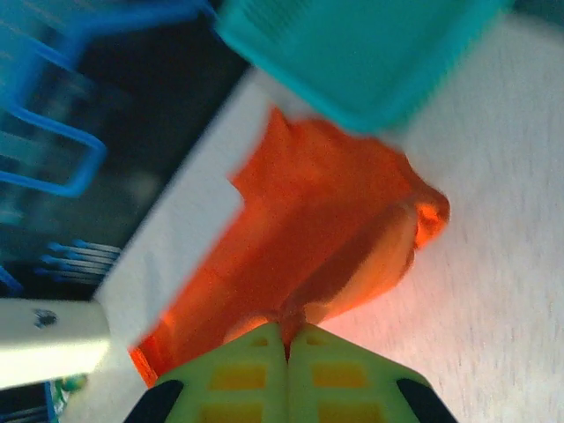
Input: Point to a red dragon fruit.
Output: The camera can't see the red dragon fruit from here.
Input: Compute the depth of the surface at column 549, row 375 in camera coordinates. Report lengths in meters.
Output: 0.295 metres
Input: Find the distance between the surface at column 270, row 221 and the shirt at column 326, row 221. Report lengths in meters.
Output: 0.097 metres
